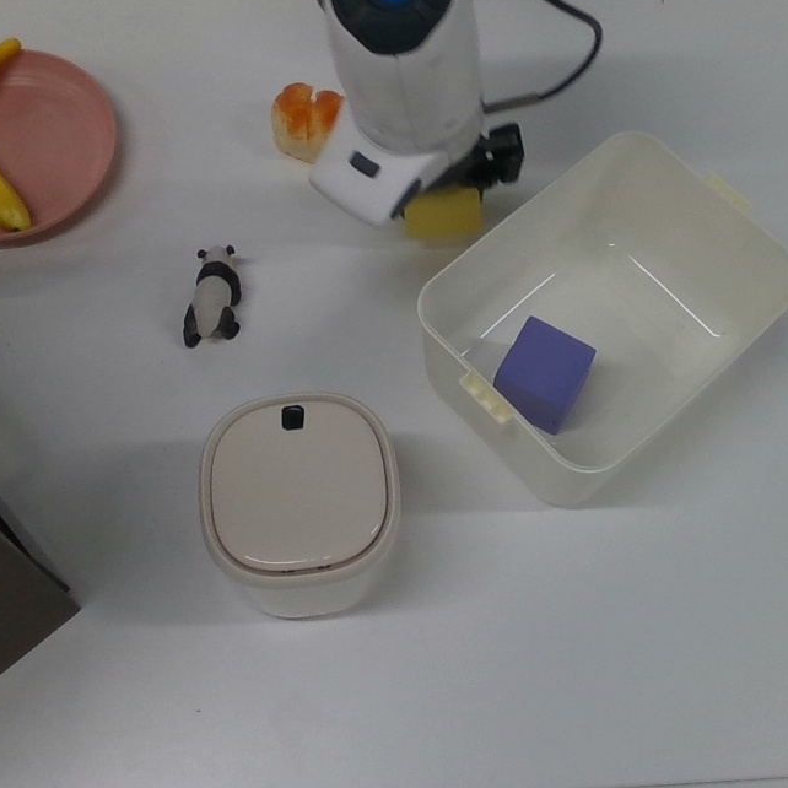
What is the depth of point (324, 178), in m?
0.73
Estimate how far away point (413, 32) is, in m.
0.59
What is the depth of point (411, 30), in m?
0.58
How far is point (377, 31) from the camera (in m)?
0.59
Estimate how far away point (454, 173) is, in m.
0.78
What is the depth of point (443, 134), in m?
0.69
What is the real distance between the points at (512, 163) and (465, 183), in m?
0.04
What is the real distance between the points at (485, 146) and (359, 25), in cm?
25.4
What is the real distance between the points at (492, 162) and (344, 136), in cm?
18.9
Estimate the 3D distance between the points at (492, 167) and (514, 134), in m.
0.05
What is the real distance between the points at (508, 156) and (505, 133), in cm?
1.9
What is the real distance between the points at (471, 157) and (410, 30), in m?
0.21
